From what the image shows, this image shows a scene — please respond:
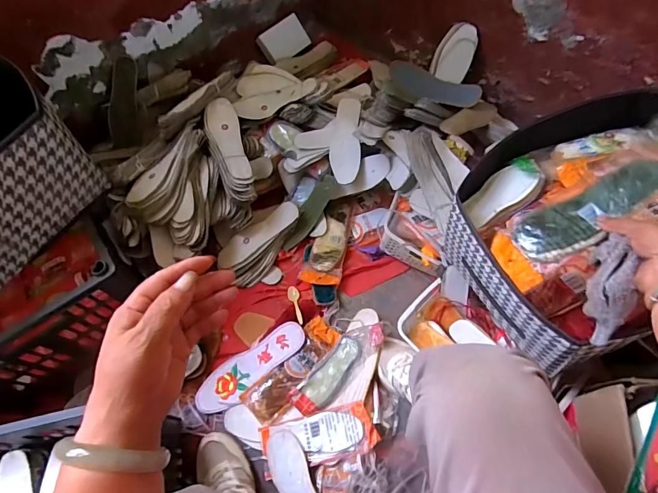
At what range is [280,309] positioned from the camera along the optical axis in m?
0.876

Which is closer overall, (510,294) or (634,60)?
(510,294)

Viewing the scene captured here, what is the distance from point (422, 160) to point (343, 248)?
0.862 ft

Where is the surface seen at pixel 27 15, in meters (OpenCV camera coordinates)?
(-0.619, -0.476, 0.813)

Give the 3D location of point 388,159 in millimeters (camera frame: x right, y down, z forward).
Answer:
(134, -197, 893)

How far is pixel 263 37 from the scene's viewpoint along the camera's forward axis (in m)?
1.246

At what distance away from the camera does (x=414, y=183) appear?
0.832 m

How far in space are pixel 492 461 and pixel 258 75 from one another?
99.2cm

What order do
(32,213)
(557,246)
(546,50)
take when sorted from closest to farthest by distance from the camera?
1. (557,246)
2. (32,213)
3. (546,50)

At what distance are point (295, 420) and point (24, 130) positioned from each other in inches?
25.38

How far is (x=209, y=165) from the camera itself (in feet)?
2.866

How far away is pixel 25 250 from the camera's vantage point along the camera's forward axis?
635 millimetres

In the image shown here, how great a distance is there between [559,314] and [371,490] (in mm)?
430

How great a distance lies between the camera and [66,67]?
90.1cm

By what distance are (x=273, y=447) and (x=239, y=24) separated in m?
1.130

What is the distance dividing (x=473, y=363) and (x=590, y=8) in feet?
2.784

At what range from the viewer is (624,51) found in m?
0.818

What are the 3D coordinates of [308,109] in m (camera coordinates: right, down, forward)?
(-0.051, -0.334, 0.967)

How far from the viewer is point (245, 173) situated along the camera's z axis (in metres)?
0.862

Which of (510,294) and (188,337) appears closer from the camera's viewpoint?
(188,337)

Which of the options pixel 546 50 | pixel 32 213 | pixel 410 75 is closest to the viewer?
pixel 32 213

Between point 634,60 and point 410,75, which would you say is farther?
point 410,75

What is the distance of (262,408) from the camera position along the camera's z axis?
2.485 ft
